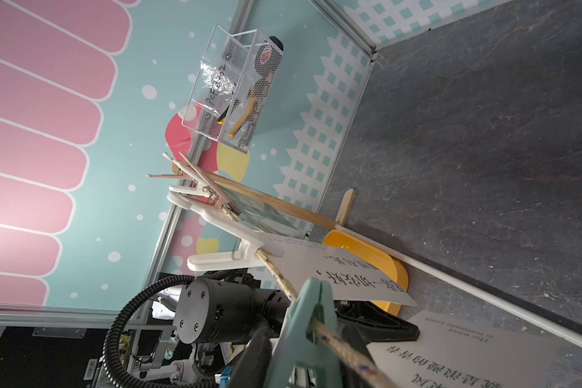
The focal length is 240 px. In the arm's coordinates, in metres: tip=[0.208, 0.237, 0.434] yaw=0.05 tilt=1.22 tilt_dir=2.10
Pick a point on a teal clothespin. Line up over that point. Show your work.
Teal clothespin: pixel (302, 351)
Going straight down, the gripper lands at: (554, 357)
Error right in the picture ≈ 0.011 m, after correcting for the viewing angle (in raw pixels, the point is left of the landing spot)
Error up in the picture ≈ -0.002 m
Picture right, in the arm's axes = (cos(yaw), sin(yaw)) = (cos(0.05), sin(0.05)) = (0.999, 0.050)
Picture up, in the arm's axes = (-sin(yaw), cos(yaw)) = (-0.050, 0.999)
Move = error right × picture right + error up × picture up = 0.011 × (0.999, 0.050) + (-0.002) × (-0.050, 0.999) = (0.011, -0.001) m
Goal = tip + move = (0.208, 0.237) + (0.011, -0.001) = (0.219, 0.236) m
Length of the move = √(0.011² + (-0.001)²) = 0.011 m
Lined up before the move (within 0.02 m)? 0.011 < 0.02, so yes
